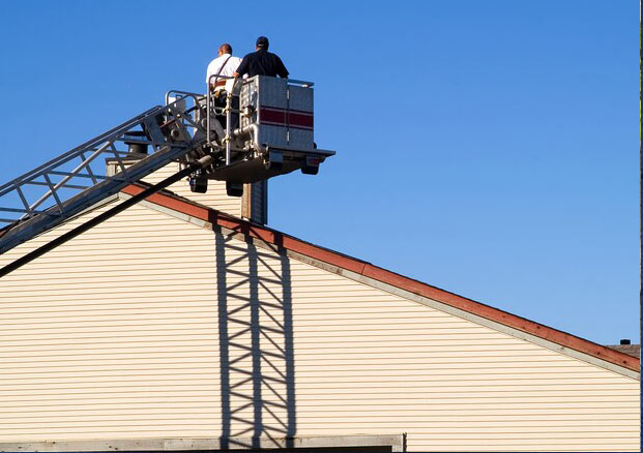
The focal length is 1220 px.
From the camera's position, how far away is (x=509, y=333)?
92.0 ft

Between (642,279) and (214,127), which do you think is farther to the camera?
(214,127)

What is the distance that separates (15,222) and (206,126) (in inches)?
178

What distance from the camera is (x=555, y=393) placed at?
27.6m

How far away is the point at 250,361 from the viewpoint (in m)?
29.4

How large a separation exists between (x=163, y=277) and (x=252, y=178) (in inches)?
169

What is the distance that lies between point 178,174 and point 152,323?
174 inches

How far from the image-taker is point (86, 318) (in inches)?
1194

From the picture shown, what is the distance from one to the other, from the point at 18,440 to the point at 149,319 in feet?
14.4

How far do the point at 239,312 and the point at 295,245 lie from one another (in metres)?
2.14

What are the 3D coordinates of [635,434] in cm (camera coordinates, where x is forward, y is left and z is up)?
(2720, -702, -467)

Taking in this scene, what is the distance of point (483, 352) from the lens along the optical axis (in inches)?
1107

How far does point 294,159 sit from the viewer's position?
25594mm

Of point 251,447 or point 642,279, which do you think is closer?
point 642,279

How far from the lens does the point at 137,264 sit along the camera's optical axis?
1196 inches

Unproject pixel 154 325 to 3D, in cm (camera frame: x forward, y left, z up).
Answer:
(2998, 411, -244)

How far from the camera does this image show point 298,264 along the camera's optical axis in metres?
29.5

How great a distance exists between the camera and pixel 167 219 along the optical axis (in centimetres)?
3042

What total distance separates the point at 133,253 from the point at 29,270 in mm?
2745

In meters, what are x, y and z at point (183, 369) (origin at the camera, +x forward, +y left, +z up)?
(29.64, 3.36, -3.50)

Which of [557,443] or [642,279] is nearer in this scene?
[642,279]
